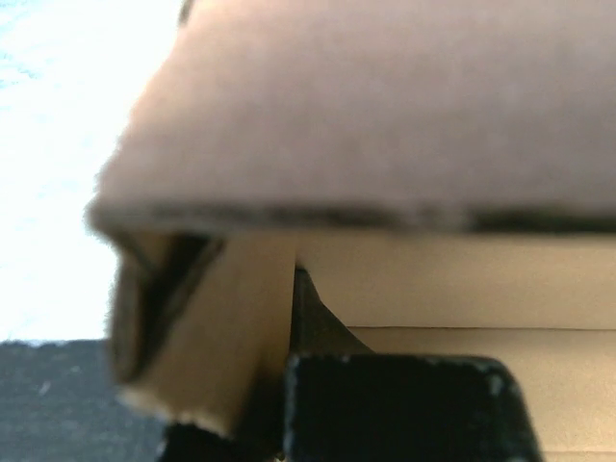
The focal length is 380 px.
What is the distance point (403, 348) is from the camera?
0.188 metres

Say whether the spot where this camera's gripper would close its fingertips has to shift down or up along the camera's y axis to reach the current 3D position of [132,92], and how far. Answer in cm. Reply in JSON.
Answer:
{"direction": "up", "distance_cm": 10.9}

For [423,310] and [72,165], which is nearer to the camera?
[423,310]

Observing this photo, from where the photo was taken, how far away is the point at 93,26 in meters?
0.253

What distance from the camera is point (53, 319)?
214mm

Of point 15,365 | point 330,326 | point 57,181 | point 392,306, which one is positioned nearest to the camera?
point 15,365

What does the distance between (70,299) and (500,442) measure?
0.241 meters

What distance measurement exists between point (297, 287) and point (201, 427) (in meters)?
0.078

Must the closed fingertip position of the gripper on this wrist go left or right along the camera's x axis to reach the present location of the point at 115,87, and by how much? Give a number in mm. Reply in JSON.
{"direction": "left", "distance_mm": 118}

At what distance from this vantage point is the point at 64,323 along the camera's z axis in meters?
0.213

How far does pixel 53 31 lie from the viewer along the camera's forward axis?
253mm

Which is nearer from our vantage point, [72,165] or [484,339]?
[484,339]

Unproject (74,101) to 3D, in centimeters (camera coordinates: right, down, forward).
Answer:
(-15.0, -8.6, 24.2)

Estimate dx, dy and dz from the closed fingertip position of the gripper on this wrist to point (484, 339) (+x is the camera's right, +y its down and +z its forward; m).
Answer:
(0.097, 0.037, 0.042)

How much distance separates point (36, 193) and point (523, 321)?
0.943ft

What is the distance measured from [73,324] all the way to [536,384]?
251 mm

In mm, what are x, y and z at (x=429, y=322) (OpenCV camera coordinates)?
(62, 45, 190)

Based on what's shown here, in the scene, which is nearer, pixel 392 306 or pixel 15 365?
pixel 15 365

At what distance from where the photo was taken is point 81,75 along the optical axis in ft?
0.805

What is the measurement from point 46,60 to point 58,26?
0.086 ft

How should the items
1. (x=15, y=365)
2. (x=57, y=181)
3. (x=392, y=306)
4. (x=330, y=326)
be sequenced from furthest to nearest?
(x=57, y=181)
(x=392, y=306)
(x=330, y=326)
(x=15, y=365)

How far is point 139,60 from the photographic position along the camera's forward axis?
247mm

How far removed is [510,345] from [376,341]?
0.228 feet

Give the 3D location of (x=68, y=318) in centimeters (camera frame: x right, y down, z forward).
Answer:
(-13.6, 4.8, 21.4)

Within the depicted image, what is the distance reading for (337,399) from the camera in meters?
0.031

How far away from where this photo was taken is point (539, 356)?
0.191 meters

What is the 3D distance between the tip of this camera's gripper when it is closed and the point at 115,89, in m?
0.187
